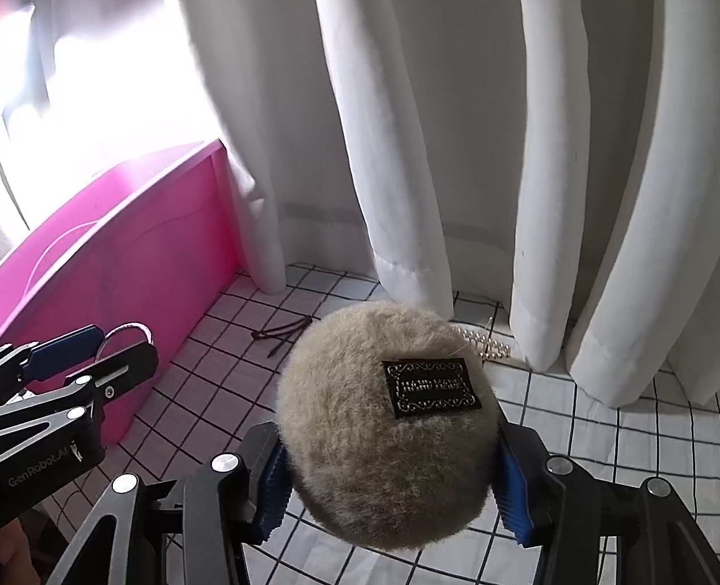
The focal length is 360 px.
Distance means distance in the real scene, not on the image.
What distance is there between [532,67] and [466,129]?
0.11m

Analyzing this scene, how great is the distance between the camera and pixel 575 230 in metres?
0.20

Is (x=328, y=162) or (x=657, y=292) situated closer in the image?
(x=657, y=292)

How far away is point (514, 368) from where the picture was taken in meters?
0.30

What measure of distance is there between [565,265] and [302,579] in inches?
11.73

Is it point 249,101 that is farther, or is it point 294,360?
point 249,101

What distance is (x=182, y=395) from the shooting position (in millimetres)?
333

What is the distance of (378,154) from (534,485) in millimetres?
239

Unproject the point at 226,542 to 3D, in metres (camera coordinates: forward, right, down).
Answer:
(0.051, -0.027, 0.046)

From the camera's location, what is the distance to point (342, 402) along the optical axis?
0.08m

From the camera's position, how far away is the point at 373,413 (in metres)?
0.08

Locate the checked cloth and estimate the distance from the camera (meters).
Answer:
[649,468], 0.199 meters

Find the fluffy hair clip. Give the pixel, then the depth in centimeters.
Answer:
[386, 425], 8.0 centimeters

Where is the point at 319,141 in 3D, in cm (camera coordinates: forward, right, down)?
(34.1, -4.3, -15.6)

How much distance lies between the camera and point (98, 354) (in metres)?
0.17

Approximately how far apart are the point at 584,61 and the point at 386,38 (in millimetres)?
122

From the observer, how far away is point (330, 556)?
0.674 feet

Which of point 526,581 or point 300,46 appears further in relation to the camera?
point 300,46

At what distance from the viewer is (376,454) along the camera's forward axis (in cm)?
7.7
